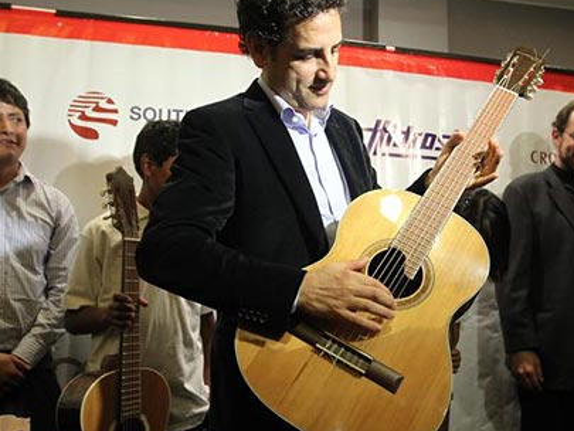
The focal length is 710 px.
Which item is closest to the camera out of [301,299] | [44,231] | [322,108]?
[301,299]

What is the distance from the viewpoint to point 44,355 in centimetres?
275

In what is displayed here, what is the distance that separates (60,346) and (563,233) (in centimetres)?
217

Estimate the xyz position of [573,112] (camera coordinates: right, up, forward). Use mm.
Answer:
(1320, 474, 3226)

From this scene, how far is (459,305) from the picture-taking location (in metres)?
1.31

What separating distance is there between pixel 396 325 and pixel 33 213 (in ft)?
6.49

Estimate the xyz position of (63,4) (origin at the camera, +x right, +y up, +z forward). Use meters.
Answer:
(-1.26, 1.19, 4.10)

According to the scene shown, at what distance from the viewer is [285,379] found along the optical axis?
1189 millimetres

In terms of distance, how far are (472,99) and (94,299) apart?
6.61 ft

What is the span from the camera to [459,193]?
1.40m

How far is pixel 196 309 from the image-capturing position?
2.88 meters

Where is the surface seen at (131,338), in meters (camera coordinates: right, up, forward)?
(-0.53, -0.42, 2.48)

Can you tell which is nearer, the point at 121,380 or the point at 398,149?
the point at 121,380

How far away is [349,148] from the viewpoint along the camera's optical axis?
58.5 inches

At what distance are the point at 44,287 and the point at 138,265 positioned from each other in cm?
169

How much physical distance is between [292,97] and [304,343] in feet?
1.56

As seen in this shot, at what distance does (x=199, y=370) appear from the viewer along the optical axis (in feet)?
9.33

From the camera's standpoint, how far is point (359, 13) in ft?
14.3

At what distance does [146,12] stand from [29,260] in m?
1.94

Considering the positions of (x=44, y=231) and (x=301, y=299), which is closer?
(x=301, y=299)

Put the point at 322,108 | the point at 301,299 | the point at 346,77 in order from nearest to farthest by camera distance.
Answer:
1. the point at 301,299
2. the point at 322,108
3. the point at 346,77

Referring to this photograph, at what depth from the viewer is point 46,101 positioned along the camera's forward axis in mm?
3104

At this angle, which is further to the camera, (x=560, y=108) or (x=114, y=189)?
(x=560, y=108)
